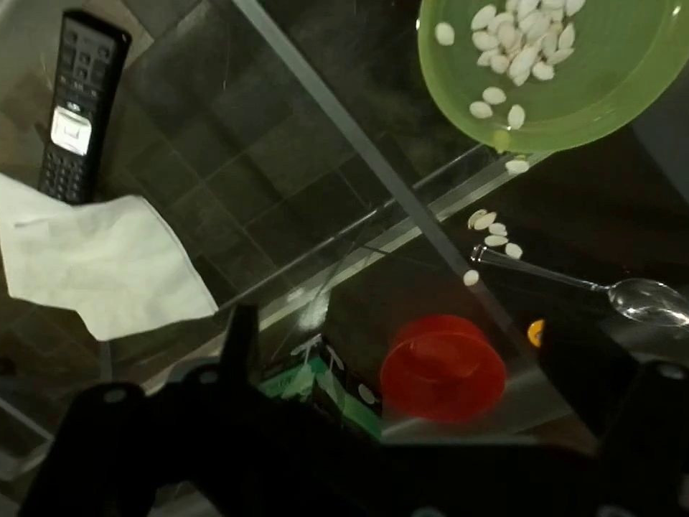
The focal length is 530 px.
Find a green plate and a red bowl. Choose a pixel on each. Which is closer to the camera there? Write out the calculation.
Green plate: pixel (638, 64), depth ≈ 37.2 cm
Red bowl: pixel (443, 369), depth ≈ 56.4 cm
Compare the depths: 37.2 < 56.4
Closer: green plate
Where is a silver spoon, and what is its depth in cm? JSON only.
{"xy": [558, 274], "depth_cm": 49.6}
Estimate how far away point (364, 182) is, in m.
0.49
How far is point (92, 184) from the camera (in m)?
0.50
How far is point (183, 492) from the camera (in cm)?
78.7
